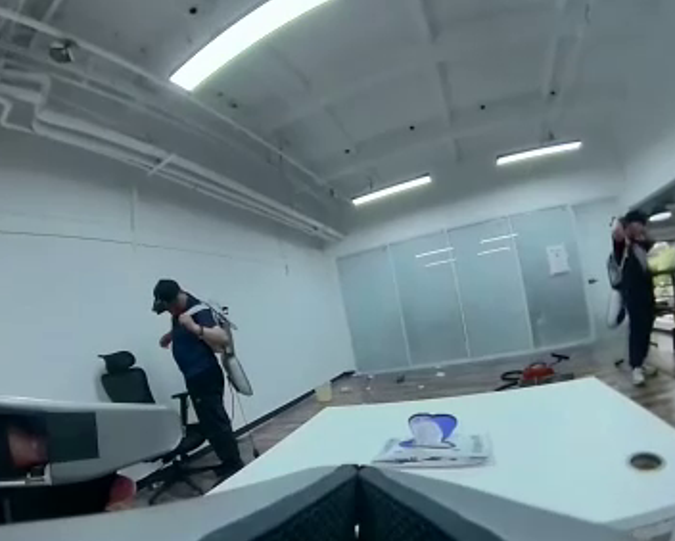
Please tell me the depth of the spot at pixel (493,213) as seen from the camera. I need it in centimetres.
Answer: Approximately 456 centimetres
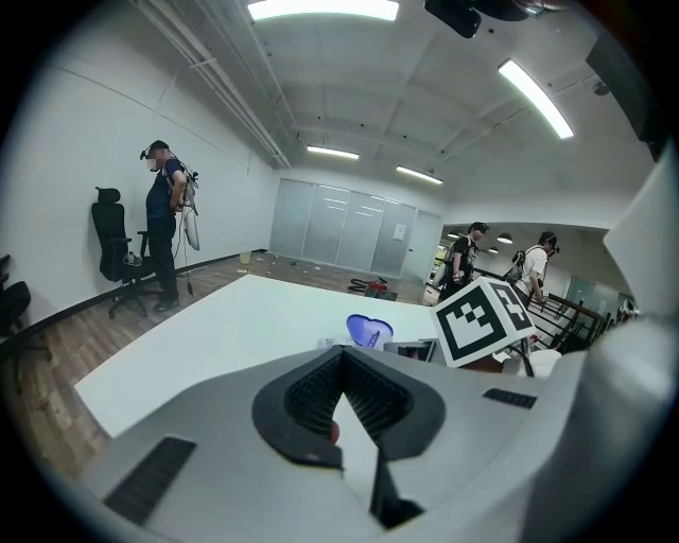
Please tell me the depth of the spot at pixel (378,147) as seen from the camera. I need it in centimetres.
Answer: Approximately 354 centimetres
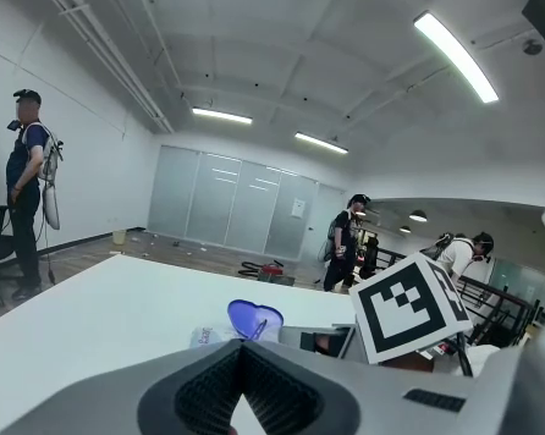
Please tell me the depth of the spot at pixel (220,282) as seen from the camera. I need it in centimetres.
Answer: Approximately 48 centimetres
